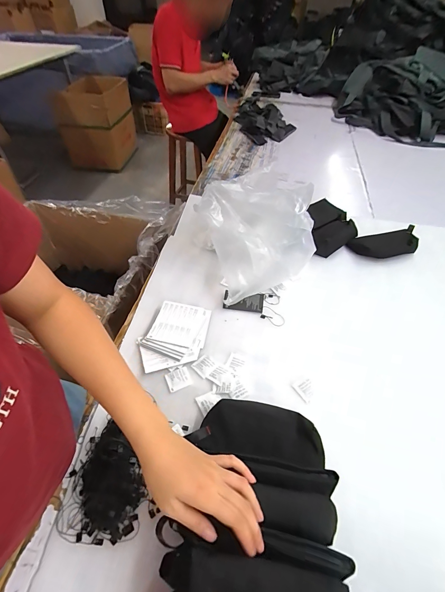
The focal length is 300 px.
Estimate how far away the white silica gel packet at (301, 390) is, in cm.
54.8
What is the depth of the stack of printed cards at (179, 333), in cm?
60.4
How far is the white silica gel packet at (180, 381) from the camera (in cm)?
55.0
